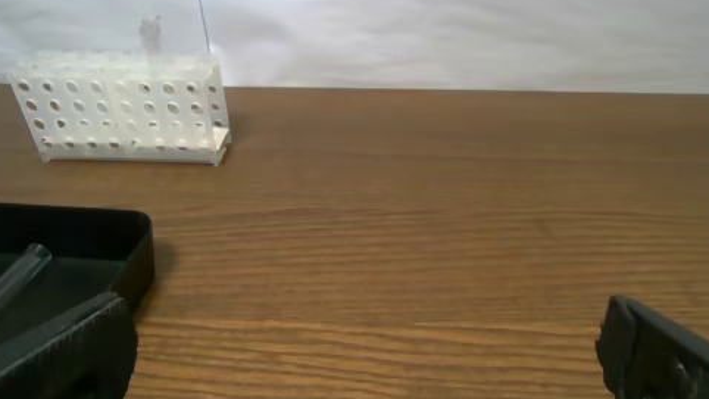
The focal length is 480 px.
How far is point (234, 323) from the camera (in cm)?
30.3
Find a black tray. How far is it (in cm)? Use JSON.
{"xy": [97, 239], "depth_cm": 33.9}
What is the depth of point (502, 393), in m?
0.263
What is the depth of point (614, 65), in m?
0.597
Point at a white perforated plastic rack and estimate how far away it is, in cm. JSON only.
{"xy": [113, 105], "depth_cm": 44.3}
